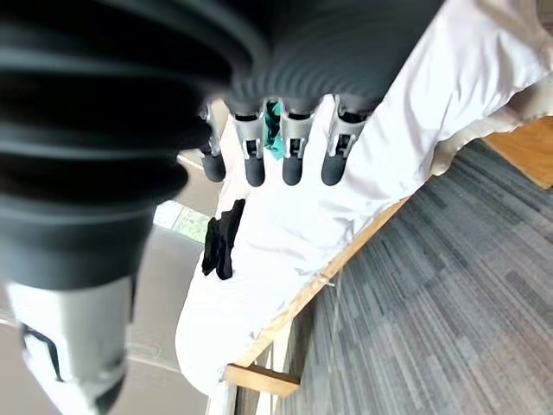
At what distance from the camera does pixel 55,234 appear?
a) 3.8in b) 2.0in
b
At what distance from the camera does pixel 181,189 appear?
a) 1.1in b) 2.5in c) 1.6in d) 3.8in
b
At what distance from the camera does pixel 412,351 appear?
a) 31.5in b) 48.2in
a
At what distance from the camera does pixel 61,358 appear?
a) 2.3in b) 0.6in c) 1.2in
a
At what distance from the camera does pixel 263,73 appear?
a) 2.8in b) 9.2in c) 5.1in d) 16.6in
a
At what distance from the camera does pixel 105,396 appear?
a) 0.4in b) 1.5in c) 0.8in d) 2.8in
d
